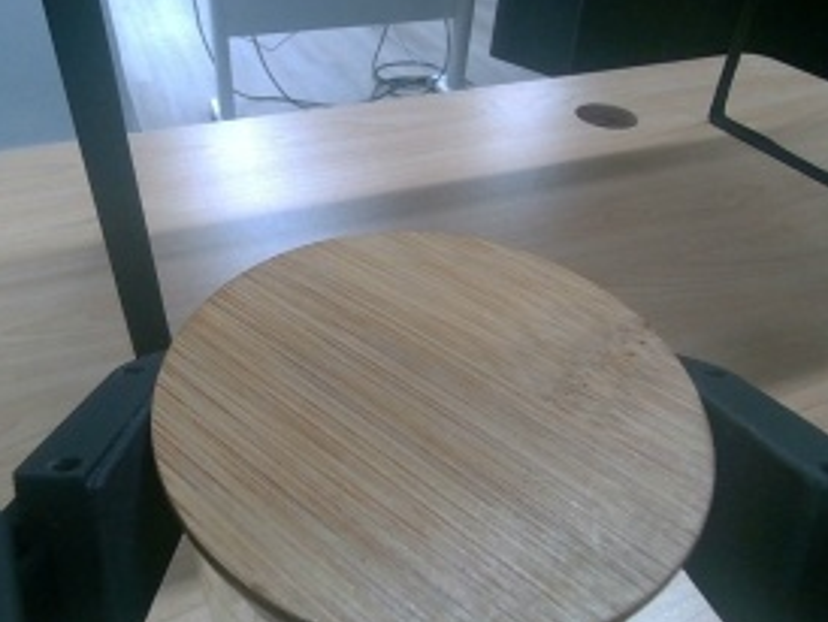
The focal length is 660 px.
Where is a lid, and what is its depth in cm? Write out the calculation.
Location: (433, 436)
Opposite edges: (155, 443), (708, 443)
Apparent span = 708 - 155 = 553 px
True span ~ 5.3 cm
Distance from the camera = focal length * true span / apparent span = 660 * 5.3 / 553 = 6.3 cm
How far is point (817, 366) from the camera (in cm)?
30.8
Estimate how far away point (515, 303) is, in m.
0.077
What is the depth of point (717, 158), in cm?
47.0
